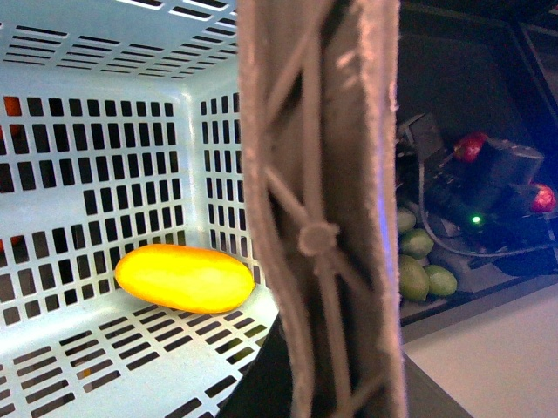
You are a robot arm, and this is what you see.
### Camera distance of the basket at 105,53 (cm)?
The depth is 21.9 centimeters.

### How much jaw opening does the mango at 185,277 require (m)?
About 0.054 meters.

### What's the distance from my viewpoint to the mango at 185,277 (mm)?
Maybe 286 millimeters.

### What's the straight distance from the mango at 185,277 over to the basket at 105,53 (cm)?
Around 17.2 centimeters.

